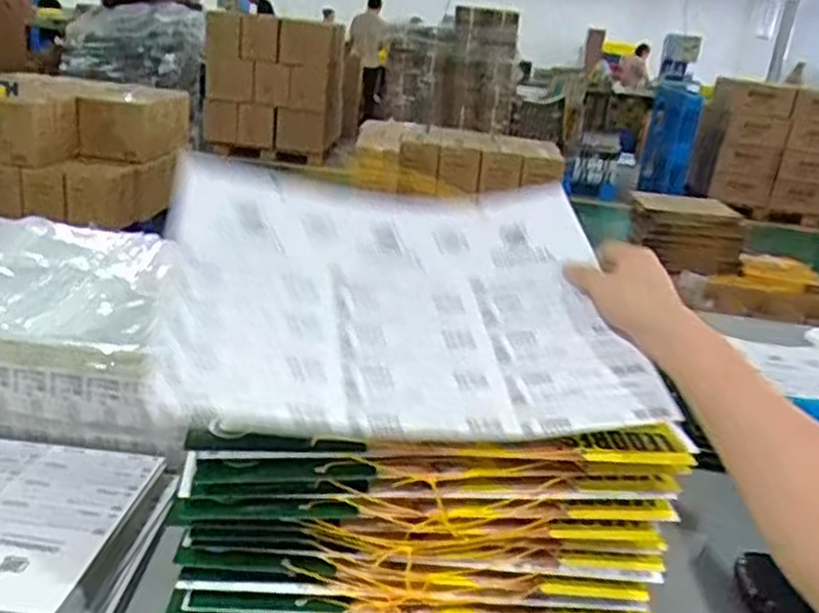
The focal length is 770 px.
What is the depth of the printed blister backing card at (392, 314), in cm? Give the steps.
Edges: (178, 369), (676, 404)
Real size ≈ 37.3 cm
Size in the image = √((676 - 178)² + (404 - 369)²) = 499 px
Distance = focal length × real size / size in the image = 770 × 37.3 / 499 = 57.6 cm
